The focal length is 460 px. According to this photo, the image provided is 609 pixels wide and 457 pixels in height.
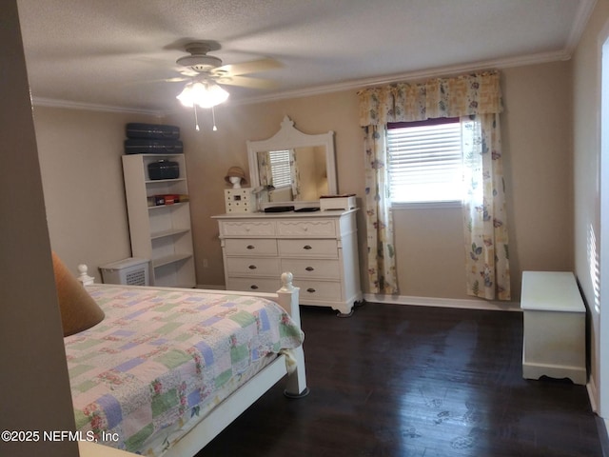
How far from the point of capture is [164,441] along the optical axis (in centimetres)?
195

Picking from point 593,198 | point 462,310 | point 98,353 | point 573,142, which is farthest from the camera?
point 462,310

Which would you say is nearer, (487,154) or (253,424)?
(253,424)

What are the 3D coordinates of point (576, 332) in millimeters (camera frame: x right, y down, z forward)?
(1711, 656, 2881)

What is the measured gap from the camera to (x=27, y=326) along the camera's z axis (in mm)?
666

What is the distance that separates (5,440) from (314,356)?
3.16 metres

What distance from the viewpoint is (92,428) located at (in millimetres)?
1613

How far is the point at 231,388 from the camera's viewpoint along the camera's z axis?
2.40m

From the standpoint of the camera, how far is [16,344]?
650 mm

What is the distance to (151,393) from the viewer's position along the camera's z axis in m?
1.87

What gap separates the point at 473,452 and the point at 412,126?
3121 mm

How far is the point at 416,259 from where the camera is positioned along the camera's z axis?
186 inches

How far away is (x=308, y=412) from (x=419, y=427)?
2.18ft

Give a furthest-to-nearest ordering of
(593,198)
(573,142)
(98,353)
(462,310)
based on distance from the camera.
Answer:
(462,310) → (573,142) → (593,198) → (98,353)

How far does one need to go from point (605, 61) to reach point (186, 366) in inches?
99.6

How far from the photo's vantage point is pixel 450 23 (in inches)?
114

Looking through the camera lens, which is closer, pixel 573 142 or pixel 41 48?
pixel 41 48

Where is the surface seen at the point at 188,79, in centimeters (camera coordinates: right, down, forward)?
(-99, -128, 394)

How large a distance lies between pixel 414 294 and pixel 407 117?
1817mm

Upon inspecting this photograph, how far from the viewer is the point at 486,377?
3107mm

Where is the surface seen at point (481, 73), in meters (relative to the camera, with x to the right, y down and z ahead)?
(1.61, -1.41, 4.17)

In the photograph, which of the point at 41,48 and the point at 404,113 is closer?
the point at 41,48

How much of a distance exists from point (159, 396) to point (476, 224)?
337 centimetres
